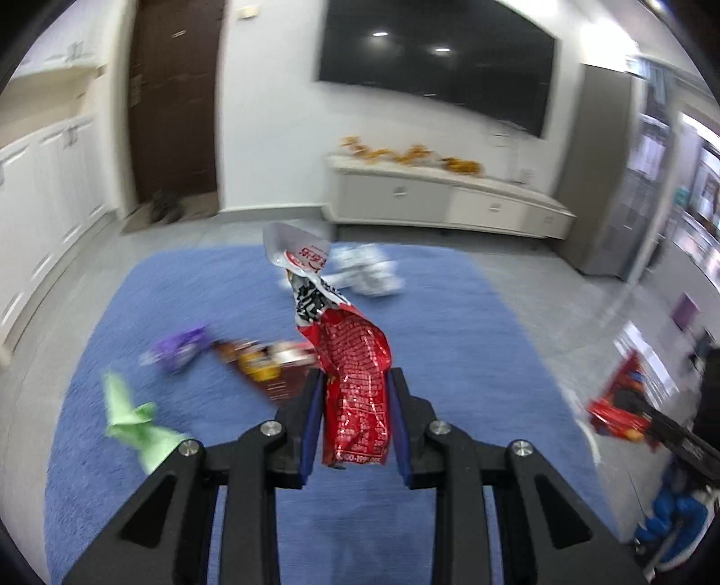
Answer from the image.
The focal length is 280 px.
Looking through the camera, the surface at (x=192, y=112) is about 139.4 centimeters away.
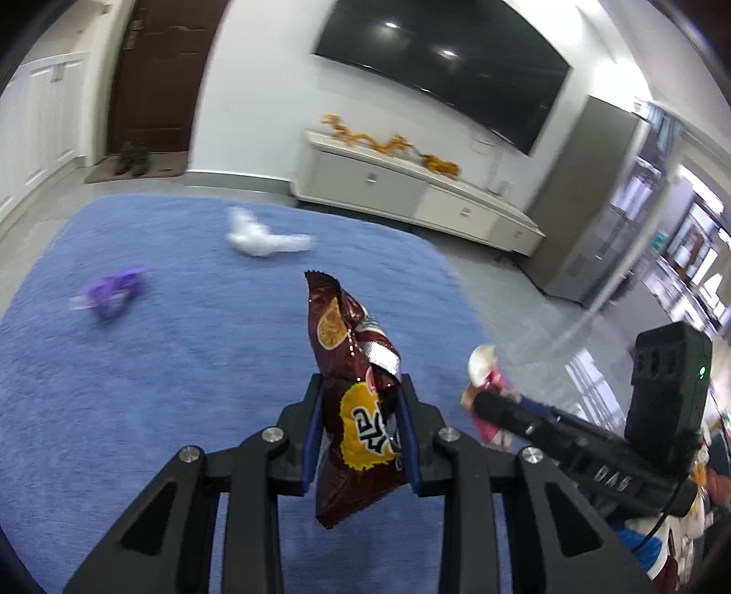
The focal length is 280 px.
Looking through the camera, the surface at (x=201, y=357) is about 19.3 centimeters away.
